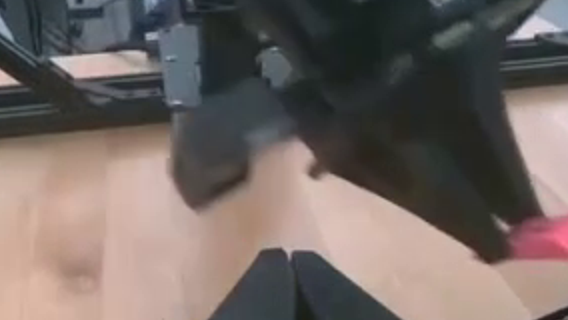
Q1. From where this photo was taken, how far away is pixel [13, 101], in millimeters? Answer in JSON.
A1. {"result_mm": 565}

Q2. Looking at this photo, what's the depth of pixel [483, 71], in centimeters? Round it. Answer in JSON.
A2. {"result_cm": 25}

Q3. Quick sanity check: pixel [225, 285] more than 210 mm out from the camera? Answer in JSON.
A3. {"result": true}

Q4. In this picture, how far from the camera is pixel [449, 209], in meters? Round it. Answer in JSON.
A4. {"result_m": 0.24}

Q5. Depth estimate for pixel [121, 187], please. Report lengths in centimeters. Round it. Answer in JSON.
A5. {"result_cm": 48}

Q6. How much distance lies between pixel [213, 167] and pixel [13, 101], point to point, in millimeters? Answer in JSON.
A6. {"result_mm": 426}

